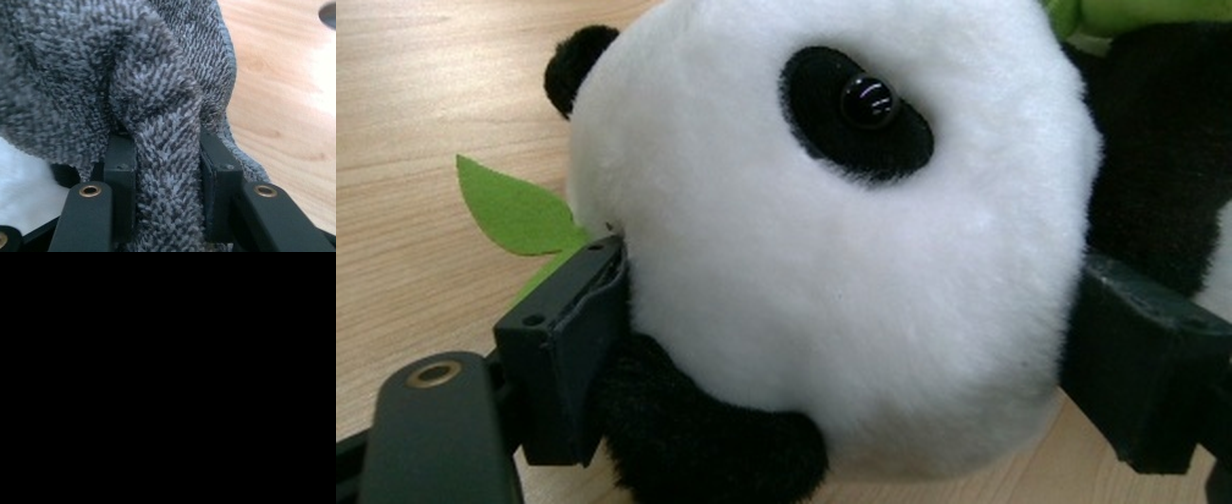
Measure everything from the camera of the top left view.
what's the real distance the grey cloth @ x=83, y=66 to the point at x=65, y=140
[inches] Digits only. 1.0
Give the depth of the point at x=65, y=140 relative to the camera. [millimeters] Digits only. 86
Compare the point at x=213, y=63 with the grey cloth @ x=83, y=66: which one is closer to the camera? grey cloth @ x=83, y=66
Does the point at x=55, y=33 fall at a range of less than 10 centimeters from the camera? yes
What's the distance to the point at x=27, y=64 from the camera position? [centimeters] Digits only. 7.2
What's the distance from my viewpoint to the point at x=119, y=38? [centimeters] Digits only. 7.4
